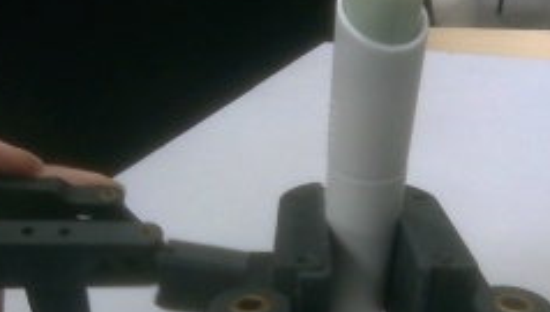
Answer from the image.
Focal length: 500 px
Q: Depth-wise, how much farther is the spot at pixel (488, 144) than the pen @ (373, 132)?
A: 26.6 cm.
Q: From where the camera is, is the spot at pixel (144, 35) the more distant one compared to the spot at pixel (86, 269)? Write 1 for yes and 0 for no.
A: 1
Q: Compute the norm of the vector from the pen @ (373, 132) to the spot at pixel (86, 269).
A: 11.5 cm.
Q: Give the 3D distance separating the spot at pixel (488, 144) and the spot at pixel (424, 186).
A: 5.8 cm.
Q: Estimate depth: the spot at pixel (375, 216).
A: 8.2 cm.
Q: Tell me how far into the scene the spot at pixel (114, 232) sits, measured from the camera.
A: 15.5 cm.
